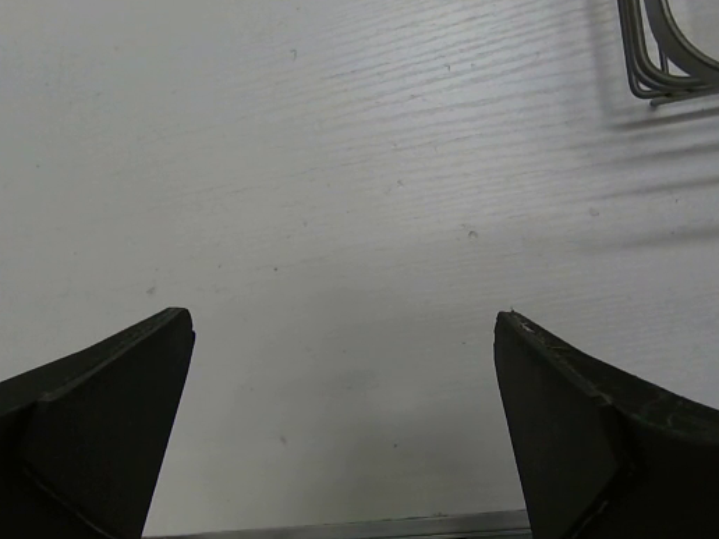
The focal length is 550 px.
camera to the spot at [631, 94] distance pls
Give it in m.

It's 0.233 m away.

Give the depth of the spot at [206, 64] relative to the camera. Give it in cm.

Close to 27.6 cm.

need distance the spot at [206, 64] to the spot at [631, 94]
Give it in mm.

Just about 202 mm.

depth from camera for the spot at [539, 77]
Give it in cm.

Roughly 24.1 cm from the viewpoint.

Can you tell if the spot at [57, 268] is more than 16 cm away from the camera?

Yes.

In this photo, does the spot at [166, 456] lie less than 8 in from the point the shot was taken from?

No.

